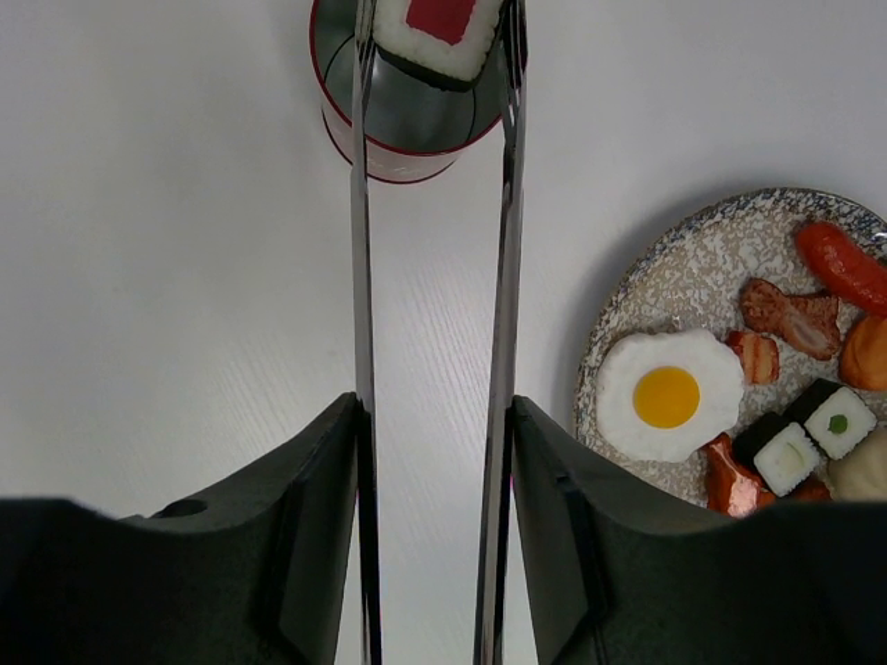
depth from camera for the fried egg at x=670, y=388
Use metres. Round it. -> Somewhere near 0.33 m.
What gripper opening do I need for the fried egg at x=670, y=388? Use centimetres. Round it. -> I'd put it at 9 cm.
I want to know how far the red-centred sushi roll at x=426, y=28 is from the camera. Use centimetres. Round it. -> Estimated at 18 cm.
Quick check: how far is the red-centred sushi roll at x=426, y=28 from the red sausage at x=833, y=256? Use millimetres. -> Just about 289 mm.
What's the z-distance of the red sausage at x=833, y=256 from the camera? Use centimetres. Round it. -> Close to 33 cm.
